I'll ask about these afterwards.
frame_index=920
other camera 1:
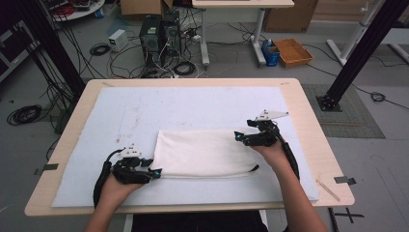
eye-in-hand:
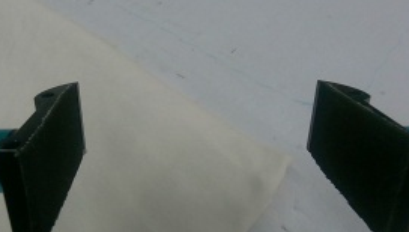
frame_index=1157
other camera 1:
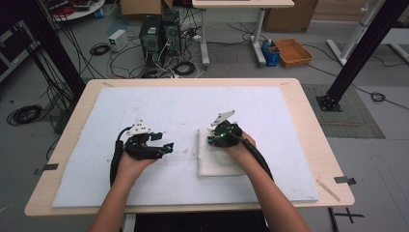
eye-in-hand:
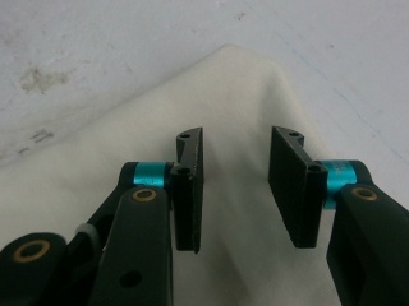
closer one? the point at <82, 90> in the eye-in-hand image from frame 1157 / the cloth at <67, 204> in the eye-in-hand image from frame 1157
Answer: Going with the cloth at <67, 204> in the eye-in-hand image from frame 1157.
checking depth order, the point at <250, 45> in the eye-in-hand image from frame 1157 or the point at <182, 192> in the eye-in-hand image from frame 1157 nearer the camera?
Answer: The point at <182, 192> in the eye-in-hand image from frame 1157 is closer.
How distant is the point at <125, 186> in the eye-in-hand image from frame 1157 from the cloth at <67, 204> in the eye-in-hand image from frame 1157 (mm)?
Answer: Roughly 35 mm in a straight line.
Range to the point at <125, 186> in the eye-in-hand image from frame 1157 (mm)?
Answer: Estimated at 77 mm.
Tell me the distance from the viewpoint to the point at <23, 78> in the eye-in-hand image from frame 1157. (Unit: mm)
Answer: 134 mm or so.
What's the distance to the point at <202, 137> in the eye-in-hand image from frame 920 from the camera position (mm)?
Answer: I'd estimate 170 mm.
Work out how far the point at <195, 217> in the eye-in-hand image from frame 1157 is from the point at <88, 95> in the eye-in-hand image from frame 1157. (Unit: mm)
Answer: Roughly 89 mm in a straight line.
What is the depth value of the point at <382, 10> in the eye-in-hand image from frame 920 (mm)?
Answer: 239 mm, roughly.
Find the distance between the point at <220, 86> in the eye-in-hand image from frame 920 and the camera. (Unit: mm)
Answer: I'd estimate 193 mm.
